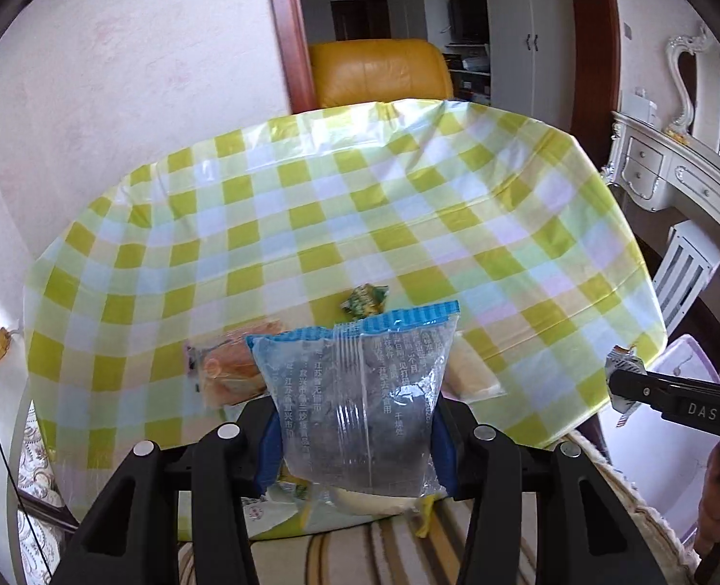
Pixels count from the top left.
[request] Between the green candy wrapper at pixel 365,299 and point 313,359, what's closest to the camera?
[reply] It's point 313,359.
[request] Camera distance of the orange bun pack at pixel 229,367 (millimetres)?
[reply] 246 mm from the camera.
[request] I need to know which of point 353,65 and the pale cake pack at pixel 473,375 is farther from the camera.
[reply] Point 353,65 is the farther one.
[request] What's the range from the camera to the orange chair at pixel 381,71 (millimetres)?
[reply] That's 1116 mm.
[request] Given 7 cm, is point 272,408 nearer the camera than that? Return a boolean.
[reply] False
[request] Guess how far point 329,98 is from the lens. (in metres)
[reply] Looks like 1.157 m.
